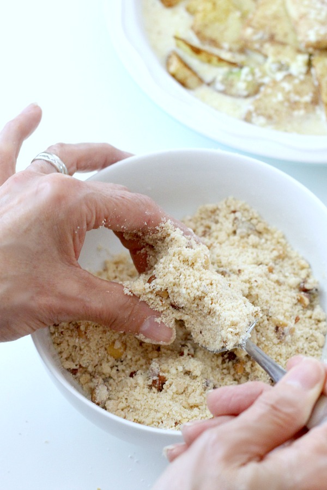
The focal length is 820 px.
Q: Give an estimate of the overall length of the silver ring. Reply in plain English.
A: I make the silver ring about 19 mm.
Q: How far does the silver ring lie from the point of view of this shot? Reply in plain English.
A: 431 mm, roughly.
